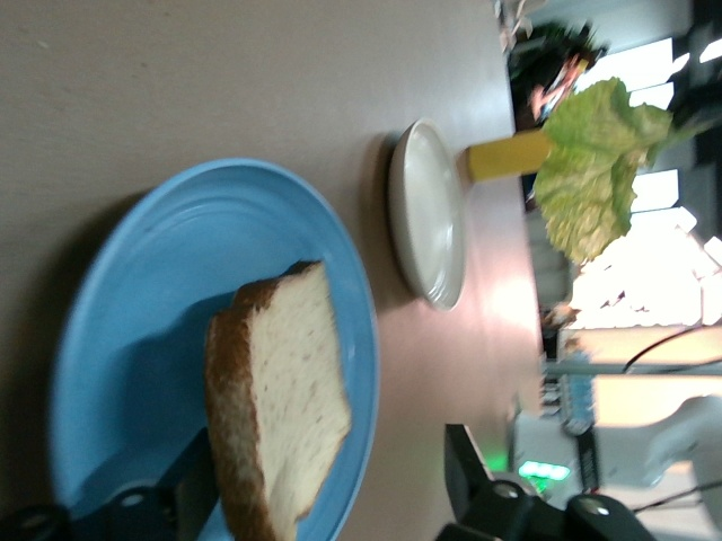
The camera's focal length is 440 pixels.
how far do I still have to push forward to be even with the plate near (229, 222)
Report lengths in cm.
About 5.1 cm.
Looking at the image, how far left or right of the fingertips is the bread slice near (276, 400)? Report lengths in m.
Left by 0.018 m.
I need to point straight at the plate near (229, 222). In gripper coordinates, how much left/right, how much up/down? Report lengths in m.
Left by 0.054 m; up by 0.083 m.
